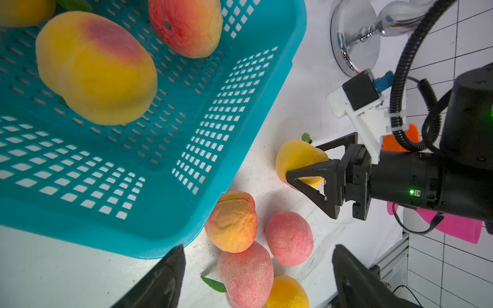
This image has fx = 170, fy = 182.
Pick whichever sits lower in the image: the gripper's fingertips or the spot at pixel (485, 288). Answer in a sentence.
The spot at pixel (485, 288) is lower in the image.
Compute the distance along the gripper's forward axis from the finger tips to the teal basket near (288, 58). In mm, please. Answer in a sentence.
In the pointing direction, the distance still to close between the jaws and the teal basket near (288, 58) is 132 mm.
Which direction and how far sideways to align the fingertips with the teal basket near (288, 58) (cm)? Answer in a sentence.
Compared with the fingertips, the teal basket near (288, 58) sits off to the side by 3.3 cm right.
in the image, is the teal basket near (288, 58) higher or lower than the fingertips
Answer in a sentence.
In the image, the teal basket near (288, 58) appears higher than the fingertips.
